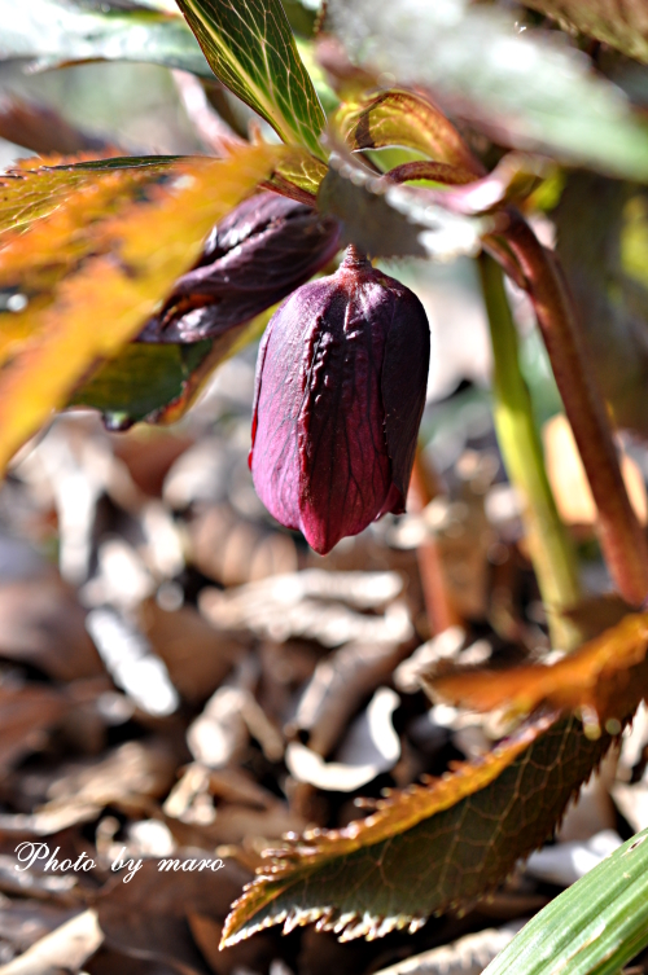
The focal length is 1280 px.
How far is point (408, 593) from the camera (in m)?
0.27
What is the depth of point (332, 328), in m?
0.16
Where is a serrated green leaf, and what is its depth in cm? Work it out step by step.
Location: (425, 842)
Opposite edges: (223, 943), (609, 741)
Size in the image = √((609 − 223)² + (943 − 741)²) = 436 px
Actual size ≈ 5.8 cm
Distance = focal length × actual size / size in the image = 1280 × 5.8 / 436 = 17.0 cm
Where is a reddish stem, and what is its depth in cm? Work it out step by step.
Location: (430, 558)
Opposite edges: (416, 452), (442, 629)
Size in the image = √((442 − 416)² + (629 − 452)²) = 179 px
Actual size ≈ 3.6 cm
Distance = focal length × actual size / size in the image = 1280 × 3.6 / 179 = 25.7 cm
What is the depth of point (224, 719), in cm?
25.1
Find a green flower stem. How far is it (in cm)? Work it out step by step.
Location: (529, 464)
Opposite edges: (482, 254), (568, 646)
Size in the image = √((568 − 482)² + (646 − 254)²) = 401 px
Actual size ≈ 6.8 cm
Distance = focal length × actual size / size in the image = 1280 × 6.8 / 401 = 21.7 cm
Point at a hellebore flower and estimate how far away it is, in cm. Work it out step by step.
Location: (338, 403)
Opposite edges: (315, 550), (364, 260)
Size in the image = √((364 − 315)² + (550 − 260)²) = 294 px
Actual size ≈ 3.7 cm
Distance = focal length × actual size / size in the image = 1280 × 3.7 / 294 = 16.1 cm
